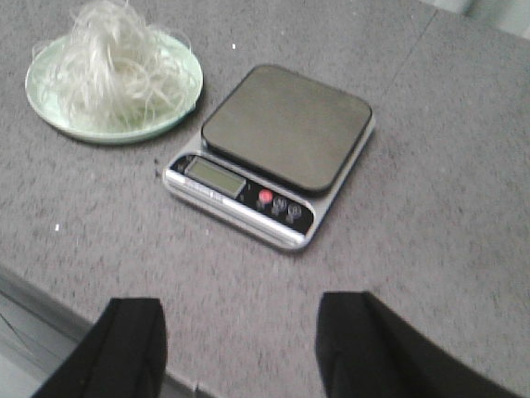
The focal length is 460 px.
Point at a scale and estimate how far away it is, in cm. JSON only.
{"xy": [269, 160], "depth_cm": 41.5}
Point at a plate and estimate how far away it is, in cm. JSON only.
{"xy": [44, 102], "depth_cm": 46.6}
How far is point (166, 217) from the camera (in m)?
0.412
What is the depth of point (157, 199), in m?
0.424
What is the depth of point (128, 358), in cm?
8.8
